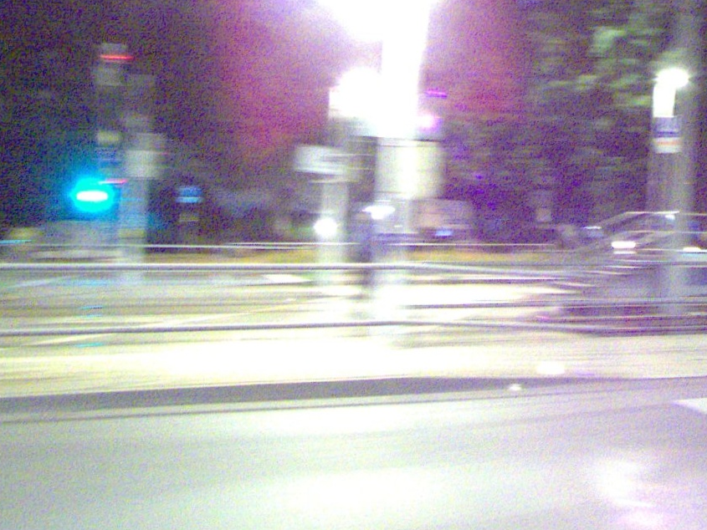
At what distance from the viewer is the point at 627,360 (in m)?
8.05

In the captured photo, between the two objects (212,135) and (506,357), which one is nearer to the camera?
(506,357)

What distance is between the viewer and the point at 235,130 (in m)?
36.7

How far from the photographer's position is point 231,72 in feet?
122

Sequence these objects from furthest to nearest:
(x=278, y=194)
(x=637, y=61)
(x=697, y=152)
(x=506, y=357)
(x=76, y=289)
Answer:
1. (x=697, y=152)
2. (x=278, y=194)
3. (x=637, y=61)
4. (x=76, y=289)
5. (x=506, y=357)

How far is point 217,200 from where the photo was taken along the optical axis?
1796 inches

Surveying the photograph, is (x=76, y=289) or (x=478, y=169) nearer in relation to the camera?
(x=76, y=289)

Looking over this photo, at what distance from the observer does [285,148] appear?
4280 cm

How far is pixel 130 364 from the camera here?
6794 mm

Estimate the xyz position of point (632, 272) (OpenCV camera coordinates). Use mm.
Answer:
(6413, 178, 18251)

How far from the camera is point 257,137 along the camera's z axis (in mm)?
37305

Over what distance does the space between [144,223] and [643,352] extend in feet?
132

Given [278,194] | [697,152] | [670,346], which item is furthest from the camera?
[697,152]

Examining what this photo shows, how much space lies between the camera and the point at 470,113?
34.9m

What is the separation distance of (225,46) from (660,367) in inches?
1232

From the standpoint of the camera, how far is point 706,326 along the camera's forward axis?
1147 centimetres

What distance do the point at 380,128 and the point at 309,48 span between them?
92.4 ft

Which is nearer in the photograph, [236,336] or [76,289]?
[236,336]

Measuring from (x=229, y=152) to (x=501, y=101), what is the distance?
1274cm

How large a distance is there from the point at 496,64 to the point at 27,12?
62.8ft

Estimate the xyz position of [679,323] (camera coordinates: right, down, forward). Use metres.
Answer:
(4.66, 0.84, 11.26)

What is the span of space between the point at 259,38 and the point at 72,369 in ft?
103

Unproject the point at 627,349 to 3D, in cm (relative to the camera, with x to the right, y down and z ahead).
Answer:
(301, 90, 878)
